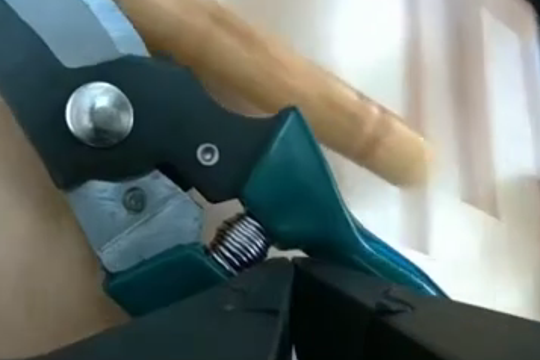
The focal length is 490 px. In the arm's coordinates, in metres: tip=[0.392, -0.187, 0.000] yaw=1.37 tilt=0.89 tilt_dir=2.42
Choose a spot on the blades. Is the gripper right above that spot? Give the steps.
Blades: pixel (17, 27)
Going straight down, the gripper lands at: (290, 282)
Gap right in the picture ≈ -0.064 m
Gap up in the picture ≈ 0.033 m
Picture right, in the arm's axes = (cos(yaw), sin(yaw)) = (cos(1.37), sin(1.37)) = (0.199, 0.980)
Picture up, in the arm's axes = (-sin(yaw), cos(yaw)) = (-0.980, 0.199)
Move = gap right × picture right + gap up × picture up = -0.064 × (0.199, 0.980) + 0.033 × (-0.980, 0.199) = (-0.045, -0.056) m
Target = tip + move = (0.392, -0.187) + (-0.045, -0.056) = (0.347, -0.243) m
Distance to move = √((-0.045)² + (-0.056)²) = 0.072 m
Lined up (within 0.02 m)? 0.072 ≥ 0.02, so no
